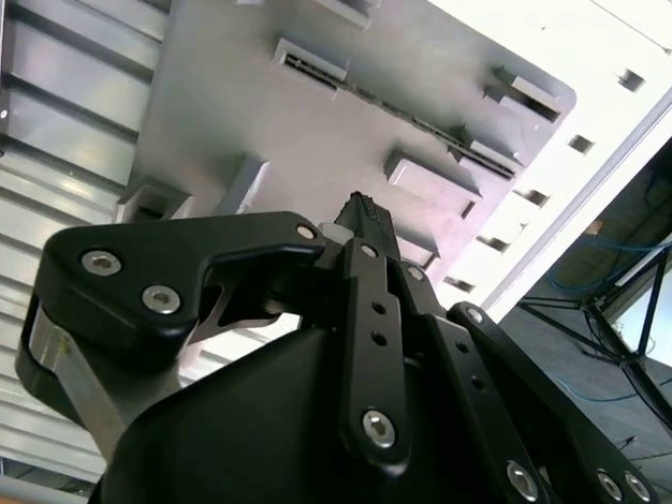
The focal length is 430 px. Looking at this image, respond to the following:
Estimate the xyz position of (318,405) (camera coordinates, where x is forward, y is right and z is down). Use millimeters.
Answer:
(74, -3, 27)

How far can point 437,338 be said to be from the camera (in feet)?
0.317

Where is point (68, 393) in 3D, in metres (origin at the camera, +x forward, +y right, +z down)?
(0.078, -0.050, 0.026)

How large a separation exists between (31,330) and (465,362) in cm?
8.8

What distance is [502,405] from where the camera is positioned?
8.4cm

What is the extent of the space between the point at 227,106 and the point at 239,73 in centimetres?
2.0

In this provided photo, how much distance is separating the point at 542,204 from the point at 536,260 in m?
0.042

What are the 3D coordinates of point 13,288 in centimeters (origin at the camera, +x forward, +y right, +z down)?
(32.5, -25.1, 2.9)

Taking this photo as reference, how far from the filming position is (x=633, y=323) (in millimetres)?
1192

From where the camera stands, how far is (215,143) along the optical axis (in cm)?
25.3

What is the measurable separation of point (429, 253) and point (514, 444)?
0.206 metres

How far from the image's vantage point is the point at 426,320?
104 millimetres

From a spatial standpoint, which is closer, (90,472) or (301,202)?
(301,202)

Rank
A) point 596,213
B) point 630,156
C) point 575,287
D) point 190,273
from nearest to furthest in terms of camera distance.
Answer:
point 190,273 → point 630,156 → point 596,213 → point 575,287

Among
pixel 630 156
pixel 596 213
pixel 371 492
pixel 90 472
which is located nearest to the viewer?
pixel 371 492

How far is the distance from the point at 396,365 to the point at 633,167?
0.837ft

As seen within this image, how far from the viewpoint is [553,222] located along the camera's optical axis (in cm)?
28.1

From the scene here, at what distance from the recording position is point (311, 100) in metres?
0.237

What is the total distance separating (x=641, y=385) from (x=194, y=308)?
3.943 feet

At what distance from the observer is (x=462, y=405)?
0.079 m

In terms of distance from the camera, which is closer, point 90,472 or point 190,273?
point 190,273

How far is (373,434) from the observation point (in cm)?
6.5
